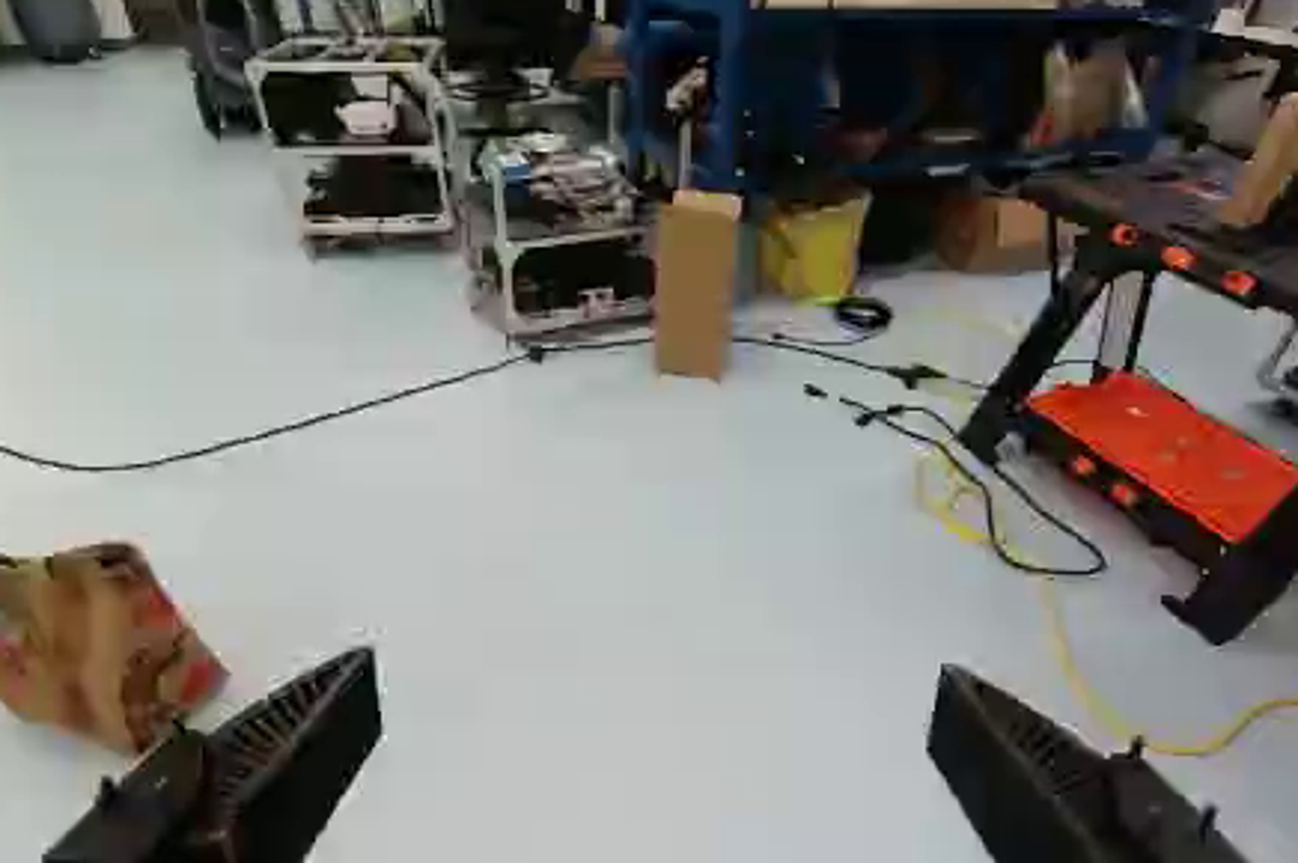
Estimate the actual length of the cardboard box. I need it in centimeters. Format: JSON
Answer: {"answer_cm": 48}
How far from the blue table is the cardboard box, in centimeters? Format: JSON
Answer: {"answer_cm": 104}
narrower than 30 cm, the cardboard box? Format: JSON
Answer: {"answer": true}
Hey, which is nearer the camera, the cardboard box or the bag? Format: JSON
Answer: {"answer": "bag"}
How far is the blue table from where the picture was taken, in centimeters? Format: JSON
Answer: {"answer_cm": 198}
